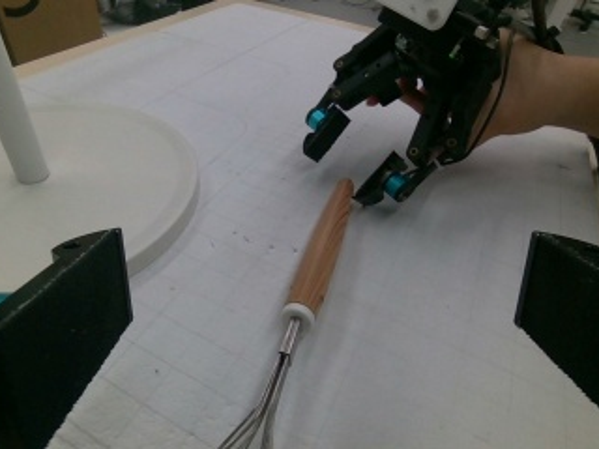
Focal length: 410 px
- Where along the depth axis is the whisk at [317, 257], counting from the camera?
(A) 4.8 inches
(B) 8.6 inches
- B
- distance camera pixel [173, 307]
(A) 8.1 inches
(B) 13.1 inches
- A
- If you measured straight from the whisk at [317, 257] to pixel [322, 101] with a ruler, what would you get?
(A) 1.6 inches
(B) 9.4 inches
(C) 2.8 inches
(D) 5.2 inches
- D
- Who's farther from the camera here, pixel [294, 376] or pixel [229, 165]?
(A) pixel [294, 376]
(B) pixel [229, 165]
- B
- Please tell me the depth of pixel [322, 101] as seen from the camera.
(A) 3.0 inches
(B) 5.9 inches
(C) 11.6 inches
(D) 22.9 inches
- C
